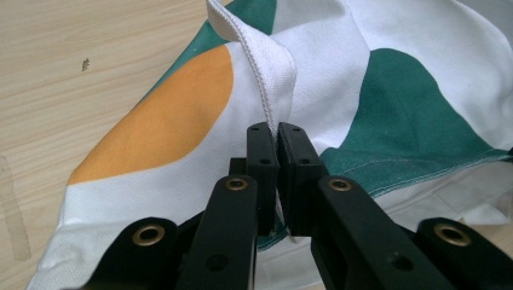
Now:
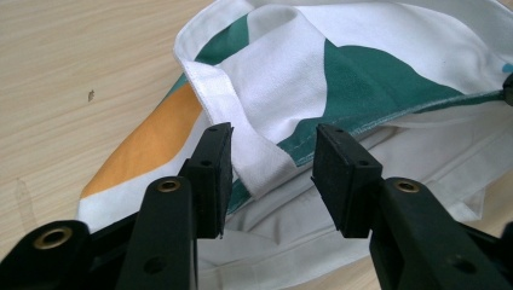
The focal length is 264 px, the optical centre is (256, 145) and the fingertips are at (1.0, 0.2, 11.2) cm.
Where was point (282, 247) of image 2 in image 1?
[296, 243]
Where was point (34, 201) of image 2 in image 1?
[16, 179]
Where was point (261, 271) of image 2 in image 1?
[273, 270]
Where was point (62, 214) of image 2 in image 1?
[45, 196]
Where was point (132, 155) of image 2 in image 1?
[134, 142]
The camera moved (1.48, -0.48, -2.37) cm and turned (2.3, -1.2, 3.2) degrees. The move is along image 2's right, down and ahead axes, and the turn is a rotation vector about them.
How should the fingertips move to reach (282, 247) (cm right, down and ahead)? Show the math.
Same point in image 1: (296, 243)
Lens distortion: small
With the camera's turn undone = (296, 243) rotated by (-2.3, 1.2, -3.2) degrees = (308, 253)
Disparity in x = 308 - 282 = 26 px
Pixels from centre = 308 - 256 = 52 px
Depth = (focal length * move right - pixels from centre * move ahead) / disparity = (264 * 1.48 - 52 * (-2.37)) / 26 = (390.72 - (-123.24)) / 26 = 513.96 / 26 = 19.8 cm
Right of the camera = (x - centre x) * depth / focal length = (282 - 256) * 19.8 / 264 = 2.0 cm
Down from the camera = (y - centre y) * depth / focal length = (247 - 145) * 19.8 / 264 = 7.7 cm
Offset = (right, down, depth) - fingertips = (2.0, 7.7, 19.8) - (1.0, 0.2, 11.2) = (1.0, 7.5, 8.6) cm
Between the fingers? no
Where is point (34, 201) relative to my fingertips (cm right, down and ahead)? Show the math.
Same point in image 1: (16, 179)
Lens distortion: small
With the camera's turn undone = (16, 179) rotated by (-2.3, 1.2, -3.2) degrees = (27, 202)
Disparity in x = 27 - 34 = -7 px, too small to triangulate
Depth: about 22.5 cm
Right of the camera: about -19.2 cm
Down from the camera: about 4.8 cm
Offset = (right, down, depth) - fingertips = (-19.2, 4.8, 22.5) - (1.0, 0.2, 11.2) = (-20.2, 4.6, 11.3) cm
Between the fingers? no
